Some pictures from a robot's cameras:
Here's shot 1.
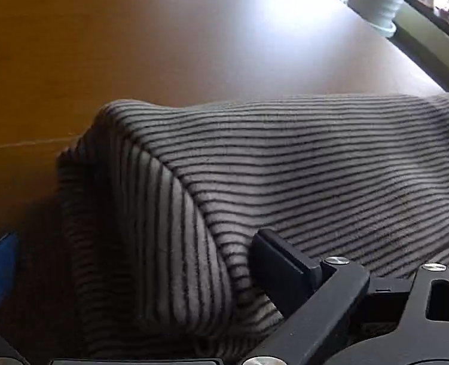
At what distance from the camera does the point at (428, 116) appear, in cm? 26.6 centimeters
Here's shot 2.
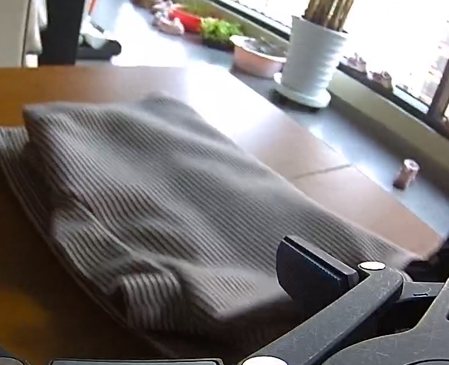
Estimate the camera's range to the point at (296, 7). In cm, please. 259.6 centimeters
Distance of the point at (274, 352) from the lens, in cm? 7.2 centimeters
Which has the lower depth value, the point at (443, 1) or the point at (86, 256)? the point at (86, 256)
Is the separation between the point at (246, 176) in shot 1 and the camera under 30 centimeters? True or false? true
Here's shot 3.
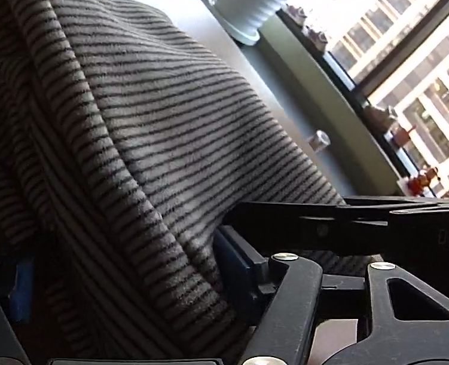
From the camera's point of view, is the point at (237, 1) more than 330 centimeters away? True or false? false
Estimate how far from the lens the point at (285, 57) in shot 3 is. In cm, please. 215.5 centimeters
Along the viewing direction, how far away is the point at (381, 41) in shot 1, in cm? 47.3 centimeters
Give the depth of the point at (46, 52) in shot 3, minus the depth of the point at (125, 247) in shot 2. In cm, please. -11.6 centimeters
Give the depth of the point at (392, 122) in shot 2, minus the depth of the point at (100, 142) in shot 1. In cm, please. 194.6 centimeters
